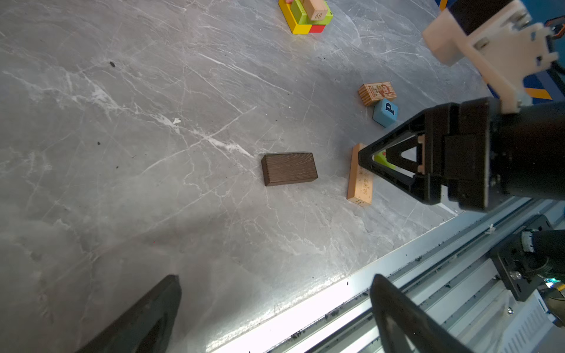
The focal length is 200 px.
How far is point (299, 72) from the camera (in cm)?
28.8
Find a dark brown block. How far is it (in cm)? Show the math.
Location: (287, 168)
Endpoints: (262, 170), (315, 165)
Apparent size = √((315 - 262)² + (170 - 165)²) = 53 px
Physical size ≈ 6.1 cm
Depth = focal length × physical size / apparent size = 200 × 6.1 / 53 = 23.0 cm
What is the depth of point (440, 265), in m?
0.276
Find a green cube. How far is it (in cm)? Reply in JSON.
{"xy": [299, 12], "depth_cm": 29.0}
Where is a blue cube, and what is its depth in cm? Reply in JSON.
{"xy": [385, 113], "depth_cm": 29.5}
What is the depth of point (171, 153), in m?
0.195
